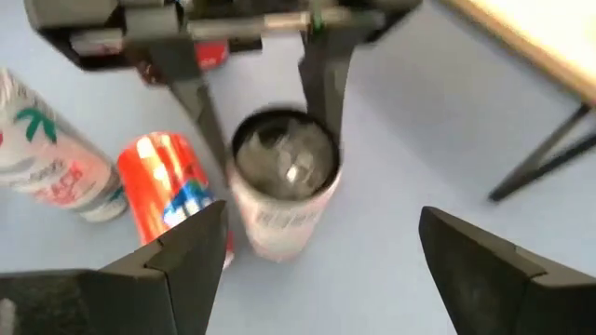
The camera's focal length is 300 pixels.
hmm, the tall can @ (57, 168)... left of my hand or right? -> Pretty sure it's left.
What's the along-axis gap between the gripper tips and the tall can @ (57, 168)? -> Something like 9.5 centimeters.
